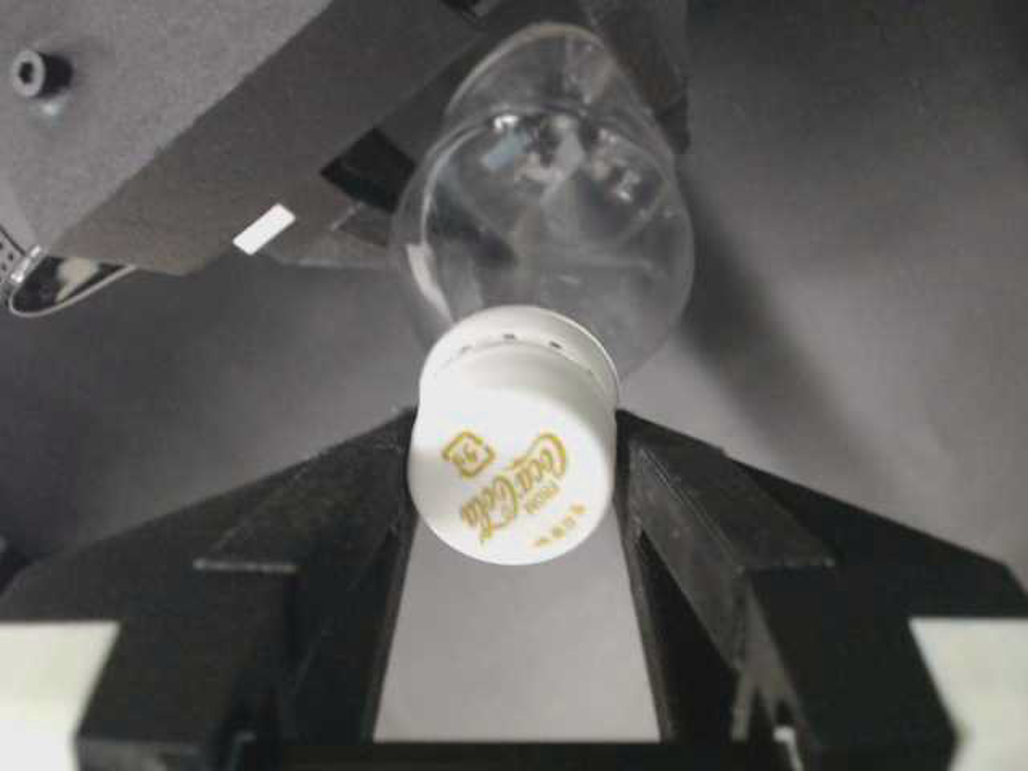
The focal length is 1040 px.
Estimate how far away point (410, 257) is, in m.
0.220
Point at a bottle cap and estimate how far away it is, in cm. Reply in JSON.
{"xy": [511, 442], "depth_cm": 15.4}
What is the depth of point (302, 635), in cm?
10.4
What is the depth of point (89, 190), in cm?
15.7
